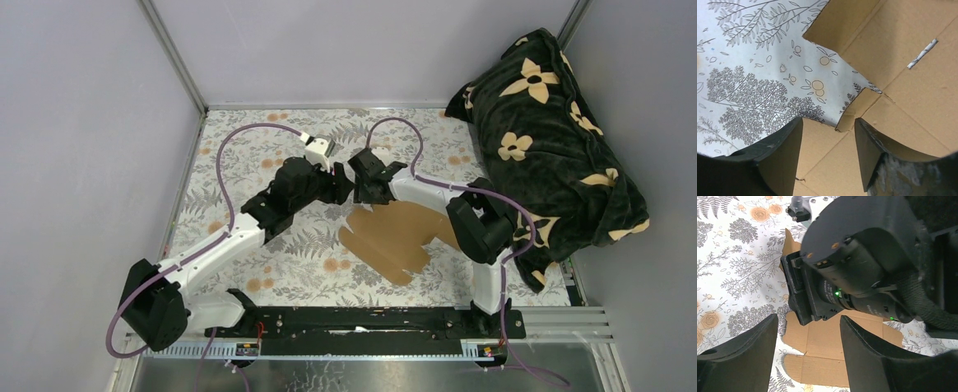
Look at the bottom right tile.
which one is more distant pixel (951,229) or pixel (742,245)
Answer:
Pixel (742,245).
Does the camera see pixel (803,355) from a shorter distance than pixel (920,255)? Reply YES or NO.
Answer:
NO.
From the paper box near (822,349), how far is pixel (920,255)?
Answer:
~26.9 cm.
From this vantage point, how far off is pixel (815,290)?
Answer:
~22.1 cm.
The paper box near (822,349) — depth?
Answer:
~34.1 cm.
